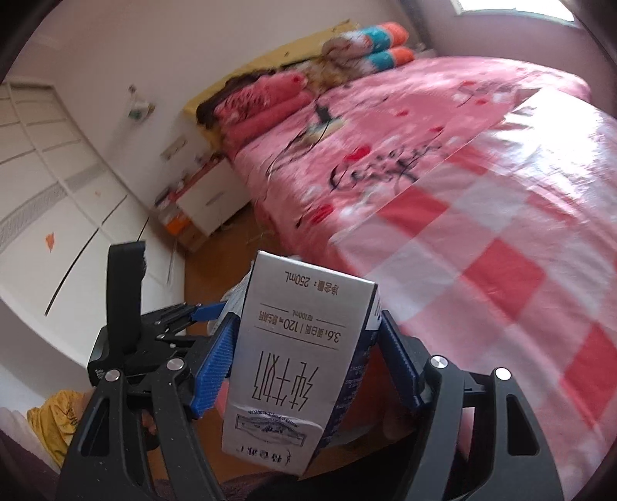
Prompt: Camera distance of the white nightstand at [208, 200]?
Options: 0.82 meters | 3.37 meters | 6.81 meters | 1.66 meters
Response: 1.66 meters

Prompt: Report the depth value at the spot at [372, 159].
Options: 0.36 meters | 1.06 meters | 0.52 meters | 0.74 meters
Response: 0.52 meters

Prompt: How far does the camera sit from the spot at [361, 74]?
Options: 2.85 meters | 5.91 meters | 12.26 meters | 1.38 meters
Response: 1.38 meters

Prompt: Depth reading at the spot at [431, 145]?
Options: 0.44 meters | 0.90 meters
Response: 0.44 meters

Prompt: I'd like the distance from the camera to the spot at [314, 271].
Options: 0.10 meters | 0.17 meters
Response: 0.10 meters

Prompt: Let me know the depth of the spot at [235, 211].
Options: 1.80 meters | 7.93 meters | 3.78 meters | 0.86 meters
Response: 1.80 meters

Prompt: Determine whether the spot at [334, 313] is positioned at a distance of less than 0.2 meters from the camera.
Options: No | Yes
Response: Yes

